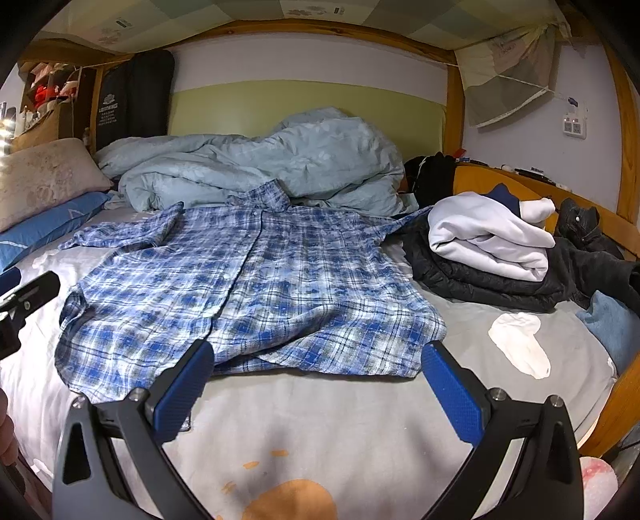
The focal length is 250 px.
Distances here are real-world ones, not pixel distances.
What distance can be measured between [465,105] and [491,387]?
1.49 m

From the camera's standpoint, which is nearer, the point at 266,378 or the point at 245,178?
the point at 266,378

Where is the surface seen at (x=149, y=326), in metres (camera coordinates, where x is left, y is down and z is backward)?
(0.213, 0.070, -0.258)

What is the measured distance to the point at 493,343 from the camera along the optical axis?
25.6 cm

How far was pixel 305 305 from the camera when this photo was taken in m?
0.34

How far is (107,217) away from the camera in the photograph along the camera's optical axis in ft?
2.22

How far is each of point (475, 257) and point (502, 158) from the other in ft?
2.87

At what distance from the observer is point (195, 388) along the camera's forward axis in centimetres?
8.2

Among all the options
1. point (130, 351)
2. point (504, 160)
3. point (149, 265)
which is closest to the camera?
point (130, 351)

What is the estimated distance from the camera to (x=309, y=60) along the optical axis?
877mm

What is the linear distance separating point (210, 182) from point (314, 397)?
0.76 metres

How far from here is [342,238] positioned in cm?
56.6

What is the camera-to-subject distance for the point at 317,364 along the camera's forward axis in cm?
22.3

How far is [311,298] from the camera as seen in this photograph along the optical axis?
355 millimetres

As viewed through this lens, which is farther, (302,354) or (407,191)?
(407,191)

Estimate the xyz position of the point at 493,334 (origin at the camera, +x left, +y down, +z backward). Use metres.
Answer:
(-0.244, 0.086, -0.268)

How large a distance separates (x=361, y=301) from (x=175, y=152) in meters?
0.94

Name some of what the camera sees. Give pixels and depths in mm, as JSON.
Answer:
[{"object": "white sock", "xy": [520, 348], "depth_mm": 233}, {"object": "grey sheet", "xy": [320, 420], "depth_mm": 192}]
